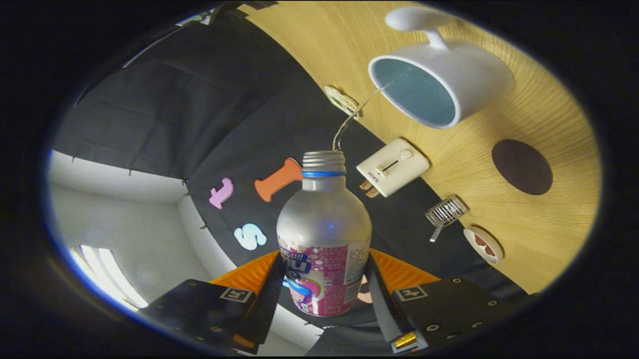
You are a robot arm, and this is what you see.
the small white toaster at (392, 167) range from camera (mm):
411
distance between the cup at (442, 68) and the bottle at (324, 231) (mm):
117
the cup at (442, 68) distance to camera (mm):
63
